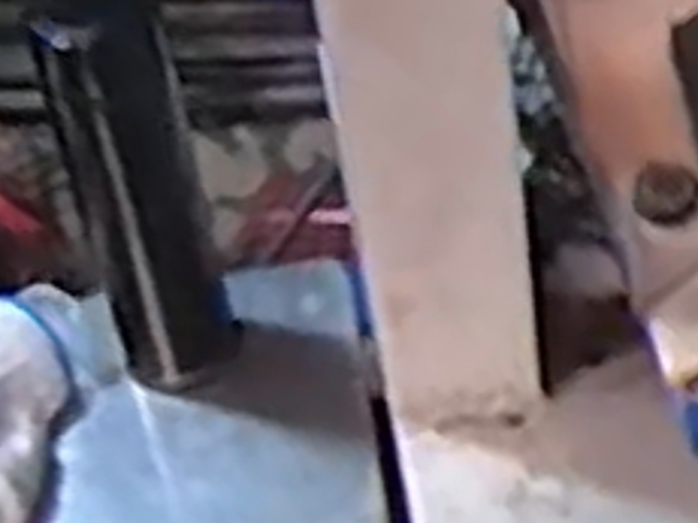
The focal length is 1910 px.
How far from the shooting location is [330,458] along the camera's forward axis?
3.337ft

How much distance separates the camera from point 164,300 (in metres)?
1.107

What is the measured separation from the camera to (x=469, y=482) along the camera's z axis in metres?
0.895

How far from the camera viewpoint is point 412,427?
923 millimetres

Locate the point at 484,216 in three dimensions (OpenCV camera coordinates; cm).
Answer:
(6.1, -2.0, 86.0)

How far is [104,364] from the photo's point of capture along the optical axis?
1114mm

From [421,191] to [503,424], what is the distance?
0.130 metres

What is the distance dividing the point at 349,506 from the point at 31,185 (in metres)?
1.247

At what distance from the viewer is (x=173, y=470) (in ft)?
3.453

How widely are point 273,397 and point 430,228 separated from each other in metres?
0.256

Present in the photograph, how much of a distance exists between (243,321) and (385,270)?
24.7cm

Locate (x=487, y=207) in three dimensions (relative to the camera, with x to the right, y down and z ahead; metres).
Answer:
(0.063, -0.025, 0.858)

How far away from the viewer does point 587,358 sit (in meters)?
0.943

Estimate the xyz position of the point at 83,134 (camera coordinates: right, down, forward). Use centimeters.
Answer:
(-13.8, -6.6, 101.5)

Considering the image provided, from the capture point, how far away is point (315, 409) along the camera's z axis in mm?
1077

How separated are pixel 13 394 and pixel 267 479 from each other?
14.4cm

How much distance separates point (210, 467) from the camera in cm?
104.5
